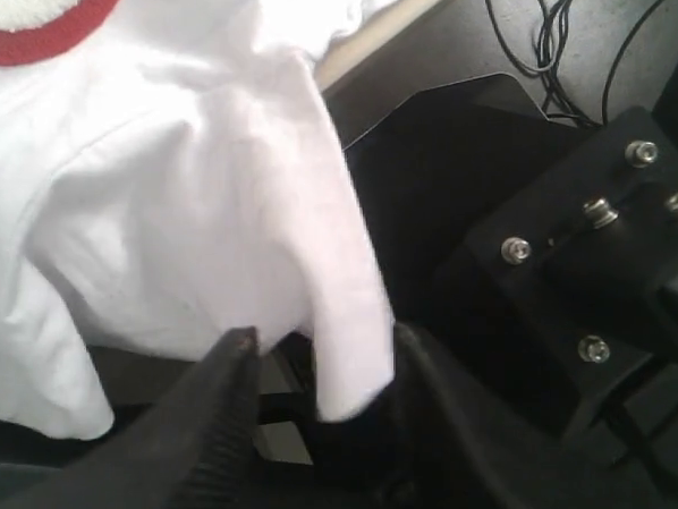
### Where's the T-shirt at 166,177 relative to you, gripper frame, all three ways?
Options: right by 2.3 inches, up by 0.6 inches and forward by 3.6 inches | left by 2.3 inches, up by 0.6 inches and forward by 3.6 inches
left by 2.3 inches, up by 0.6 inches and forward by 3.6 inches

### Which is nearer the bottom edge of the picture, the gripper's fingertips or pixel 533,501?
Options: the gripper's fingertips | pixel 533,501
pixel 533,501

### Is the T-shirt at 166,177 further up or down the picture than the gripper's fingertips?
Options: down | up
up

